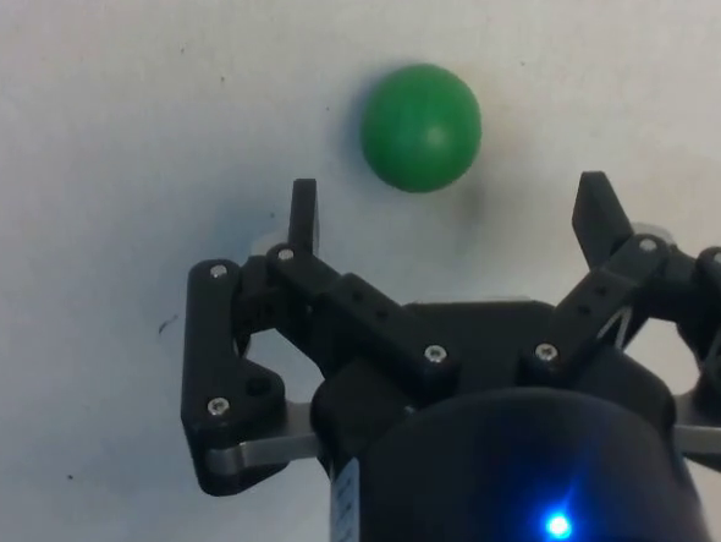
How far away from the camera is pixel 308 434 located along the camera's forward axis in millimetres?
142

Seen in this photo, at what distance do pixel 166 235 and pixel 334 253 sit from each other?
72mm

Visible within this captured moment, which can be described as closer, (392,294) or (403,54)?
(403,54)

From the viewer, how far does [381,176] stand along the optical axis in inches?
10.42

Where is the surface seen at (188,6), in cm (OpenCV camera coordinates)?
(-5.9, -9.1, 26.2)

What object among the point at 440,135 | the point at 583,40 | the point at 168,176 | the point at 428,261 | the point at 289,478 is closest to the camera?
the point at 440,135

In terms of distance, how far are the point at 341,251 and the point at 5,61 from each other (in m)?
0.15

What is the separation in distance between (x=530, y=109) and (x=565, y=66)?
1.9cm

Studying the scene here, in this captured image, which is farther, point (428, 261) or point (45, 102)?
point (428, 261)

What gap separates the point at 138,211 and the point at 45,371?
110 mm

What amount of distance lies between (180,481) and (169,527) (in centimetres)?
4.5

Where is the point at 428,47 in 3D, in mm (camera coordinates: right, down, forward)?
(24, -80, 271)

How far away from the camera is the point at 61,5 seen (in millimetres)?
261

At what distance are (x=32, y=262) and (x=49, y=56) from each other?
96 millimetres

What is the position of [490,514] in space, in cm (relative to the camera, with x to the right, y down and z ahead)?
(1.8, 3.3, 10.2)

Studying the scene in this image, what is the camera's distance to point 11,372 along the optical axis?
1.196 ft

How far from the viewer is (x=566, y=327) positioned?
141 millimetres

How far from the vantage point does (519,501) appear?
0.10m

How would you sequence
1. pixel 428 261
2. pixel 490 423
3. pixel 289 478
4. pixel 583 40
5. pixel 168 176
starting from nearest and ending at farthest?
pixel 490 423, pixel 583 40, pixel 168 176, pixel 428 261, pixel 289 478

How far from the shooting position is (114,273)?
330 mm

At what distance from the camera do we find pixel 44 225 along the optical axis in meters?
0.31

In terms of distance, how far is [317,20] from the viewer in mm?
265

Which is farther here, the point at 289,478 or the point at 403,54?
the point at 289,478
